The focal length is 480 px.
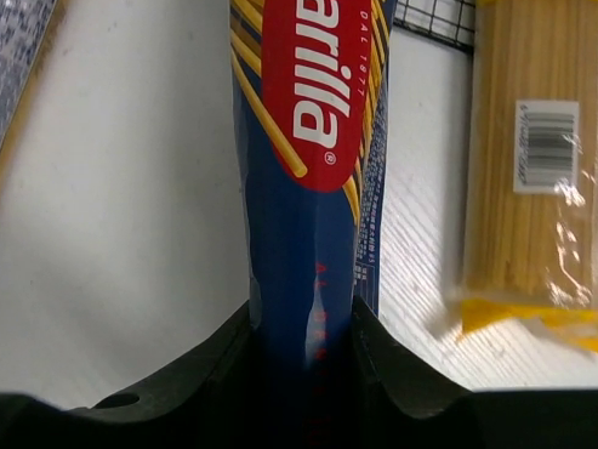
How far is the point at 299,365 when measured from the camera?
11.2 centimetres

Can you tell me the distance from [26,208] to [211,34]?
97mm

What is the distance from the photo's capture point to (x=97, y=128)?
0.187m

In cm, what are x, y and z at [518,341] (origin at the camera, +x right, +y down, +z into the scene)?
(10.1, 5.4, 21.2)

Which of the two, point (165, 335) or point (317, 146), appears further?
point (165, 335)

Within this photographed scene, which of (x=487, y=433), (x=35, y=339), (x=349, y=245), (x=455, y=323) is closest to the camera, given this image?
(x=487, y=433)

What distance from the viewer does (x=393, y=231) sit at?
206mm

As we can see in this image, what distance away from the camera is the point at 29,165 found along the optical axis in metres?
0.181

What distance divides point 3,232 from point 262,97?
0.381ft

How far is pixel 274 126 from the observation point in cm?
12.3

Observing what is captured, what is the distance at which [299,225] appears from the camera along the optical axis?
0.384 feet

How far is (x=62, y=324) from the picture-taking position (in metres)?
0.178

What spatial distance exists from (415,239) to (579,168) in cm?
7.1

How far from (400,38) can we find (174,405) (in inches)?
7.60

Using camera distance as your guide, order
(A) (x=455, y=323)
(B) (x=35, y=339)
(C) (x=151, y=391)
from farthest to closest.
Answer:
1. (A) (x=455, y=323)
2. (B) (x=35, y=339)
3. (C) (x=151, y=391)

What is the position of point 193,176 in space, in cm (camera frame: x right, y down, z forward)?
(-4.1, -1.9, 19.2)

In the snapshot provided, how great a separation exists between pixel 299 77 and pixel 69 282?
0.384 feet

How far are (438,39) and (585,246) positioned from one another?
111 mm

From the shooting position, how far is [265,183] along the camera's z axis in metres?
0.121

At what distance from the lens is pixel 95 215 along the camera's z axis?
0.603 ft

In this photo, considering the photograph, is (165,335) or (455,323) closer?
(165,335)

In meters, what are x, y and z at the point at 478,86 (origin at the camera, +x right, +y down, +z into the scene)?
(0.077, -0.059, 0.204)

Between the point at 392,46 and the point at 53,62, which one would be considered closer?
the point at 53,62
